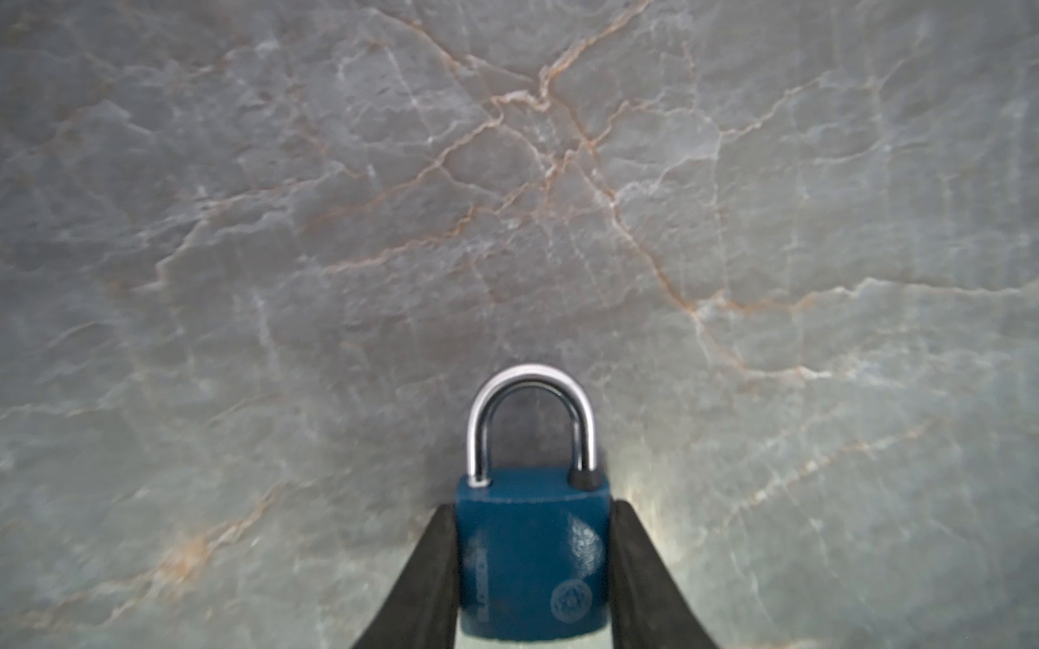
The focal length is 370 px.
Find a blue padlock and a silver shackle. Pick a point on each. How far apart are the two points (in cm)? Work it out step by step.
Blue padlock: at (532, 517), depth: about 8.2 cm
Silver shackle: at (532, 375), depth: about 8.6 cm
Offset across the image: about 2.9 cm
Depth offset = 8.6 - 8.2 = 0.4 cm
Total distance = sqrt(offset across the image^2 + depth offset^2) = sqrt(2.9^2 + 0.4^2) = 2.9 cm
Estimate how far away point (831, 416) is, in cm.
10.2
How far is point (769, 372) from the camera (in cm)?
10.0
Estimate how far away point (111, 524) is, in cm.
10.0
